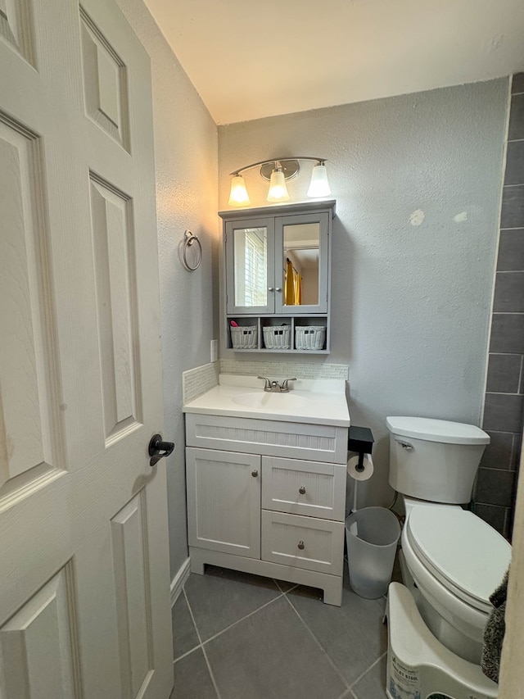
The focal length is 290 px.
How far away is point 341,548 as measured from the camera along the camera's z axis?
1215mm

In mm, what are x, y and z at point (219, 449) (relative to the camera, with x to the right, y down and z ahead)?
(-199, 462, 1324)

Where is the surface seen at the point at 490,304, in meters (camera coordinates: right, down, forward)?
(1.13, -0.22, 1.42)

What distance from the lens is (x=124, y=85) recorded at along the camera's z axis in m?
0.65

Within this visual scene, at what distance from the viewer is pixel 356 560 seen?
4.28ft

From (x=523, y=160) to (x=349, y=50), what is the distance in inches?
36.8

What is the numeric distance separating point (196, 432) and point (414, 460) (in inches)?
40.8

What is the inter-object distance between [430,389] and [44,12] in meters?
1.80

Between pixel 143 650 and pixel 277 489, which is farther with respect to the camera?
pixel 277 489

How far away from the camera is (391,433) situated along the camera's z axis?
4.66ft

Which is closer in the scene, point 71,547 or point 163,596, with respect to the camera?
point 71,547

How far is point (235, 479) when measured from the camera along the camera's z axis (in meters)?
1.32

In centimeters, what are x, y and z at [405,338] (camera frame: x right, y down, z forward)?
(77, -6, 153)

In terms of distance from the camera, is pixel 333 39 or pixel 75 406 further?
pixel 333 39

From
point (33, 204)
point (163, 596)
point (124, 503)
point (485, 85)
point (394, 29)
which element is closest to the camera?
point (33, 204)

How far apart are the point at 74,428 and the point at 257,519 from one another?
105cm

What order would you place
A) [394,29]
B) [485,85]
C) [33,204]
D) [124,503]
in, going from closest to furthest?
[33,204], [124,503], [394,29], [485,85]

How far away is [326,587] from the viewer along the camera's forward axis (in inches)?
49.5

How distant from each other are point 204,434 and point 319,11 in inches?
68.2

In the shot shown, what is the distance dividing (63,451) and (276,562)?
46.8 inches

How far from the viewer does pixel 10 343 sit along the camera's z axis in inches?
16.7

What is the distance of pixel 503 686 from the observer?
383 mm

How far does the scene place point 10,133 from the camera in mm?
417
